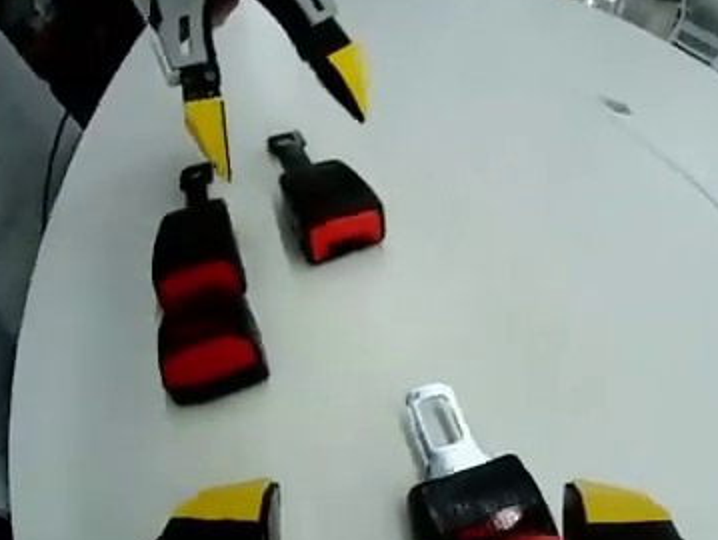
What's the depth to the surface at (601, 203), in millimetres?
I'd estimate 314mm.
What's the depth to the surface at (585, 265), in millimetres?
It's roughly 261mm from the lens.
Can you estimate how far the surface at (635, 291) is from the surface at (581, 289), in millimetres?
45mm or so.
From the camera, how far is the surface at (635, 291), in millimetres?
Estimated at 243mm.
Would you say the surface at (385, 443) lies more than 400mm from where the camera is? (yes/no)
no
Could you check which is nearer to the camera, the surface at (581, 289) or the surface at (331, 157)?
The closer one is the surface at (581, 289).
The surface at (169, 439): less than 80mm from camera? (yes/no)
no
